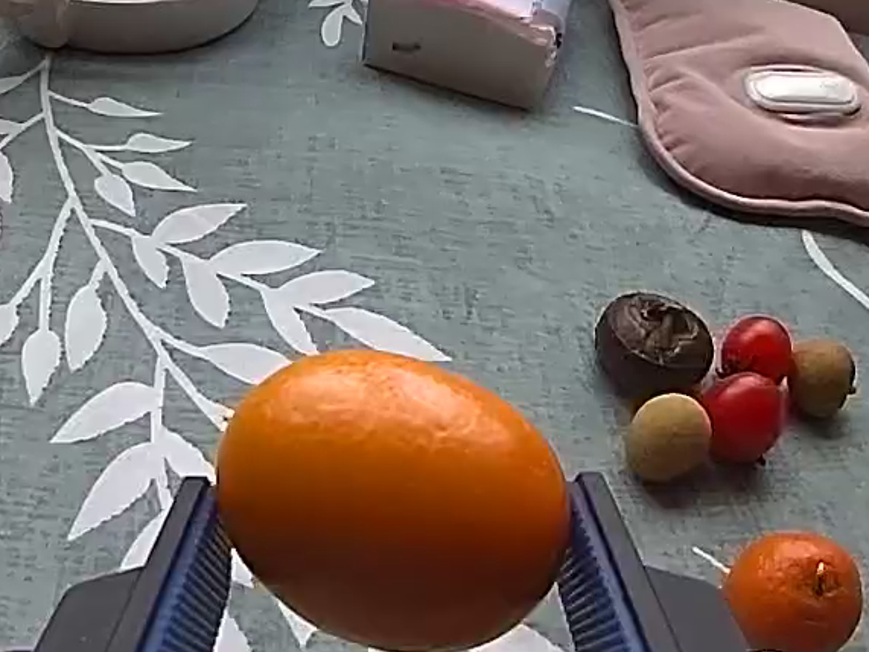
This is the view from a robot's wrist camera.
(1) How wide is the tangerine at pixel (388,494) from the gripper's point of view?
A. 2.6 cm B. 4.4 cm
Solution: B
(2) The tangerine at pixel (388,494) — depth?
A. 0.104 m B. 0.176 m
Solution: A
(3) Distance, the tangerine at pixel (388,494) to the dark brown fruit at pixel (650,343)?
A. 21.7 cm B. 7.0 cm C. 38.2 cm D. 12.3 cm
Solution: A
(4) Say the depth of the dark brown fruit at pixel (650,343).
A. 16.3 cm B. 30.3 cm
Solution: B
